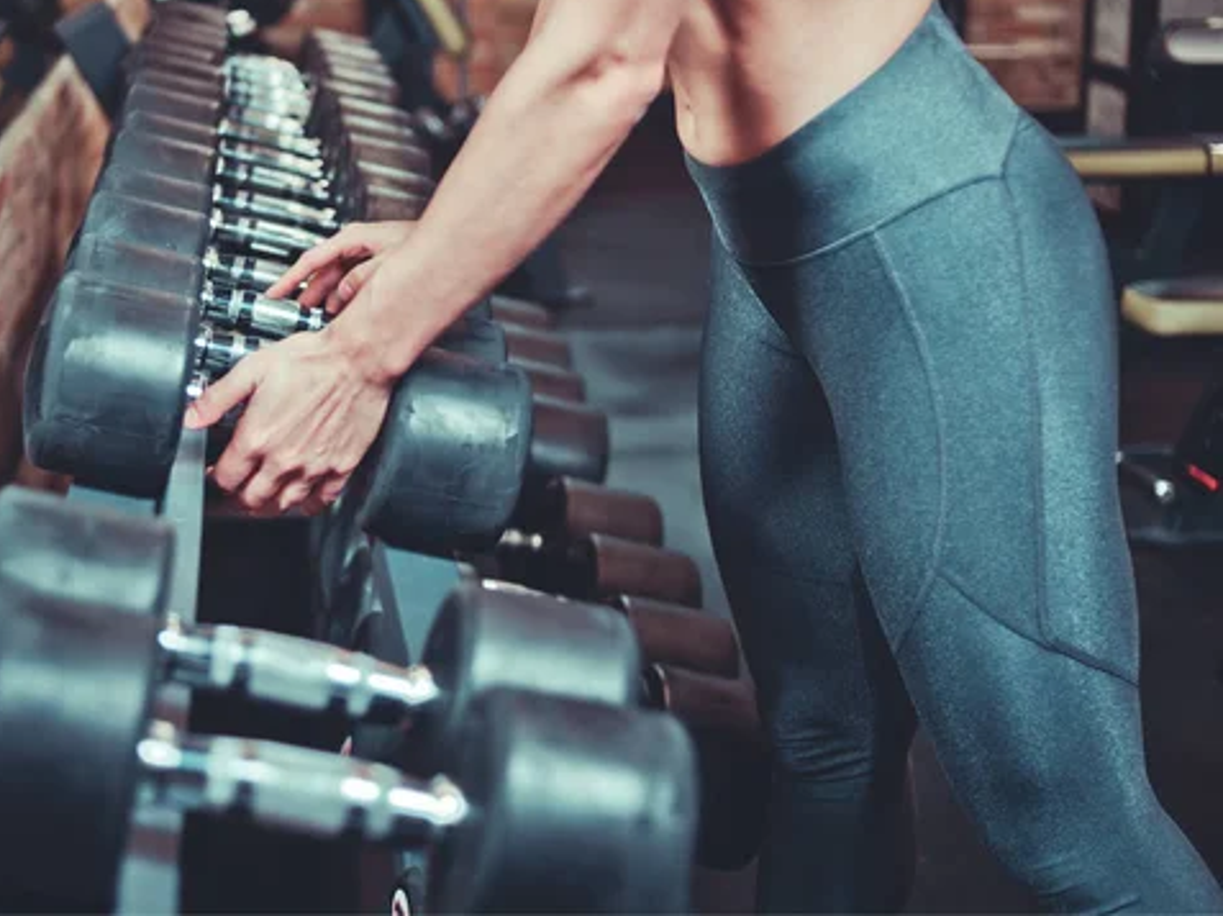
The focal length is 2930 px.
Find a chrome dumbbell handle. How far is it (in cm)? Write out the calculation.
Pixel: (298, 788)
Edges: (139, 760), (465, 819)
Size in the image = sqrt((465 - 139)^2 + (819 - 760)^2) = 331 px
Physical size ≈ 13.6 cm
Distance from the camera = focal length * physical size / size in the image = 2930 * 13.6 / 331 = 120.4 cm
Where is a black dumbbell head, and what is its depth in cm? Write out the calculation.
Pixel: (29, 745)
Edges: (6, 894), (52, 599)
Size in the image = sqrt((52 - 6)^2 + (894 - 599)^2) = 299 px
Physical size ≈ 11.9 cm
Distance from the camera = focal length * physical size / size in the image = 2930 * 11.9 / 299 = 116.6 cm
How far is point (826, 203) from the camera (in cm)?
158.3
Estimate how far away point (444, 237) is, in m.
1.505
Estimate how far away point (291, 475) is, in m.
1.575
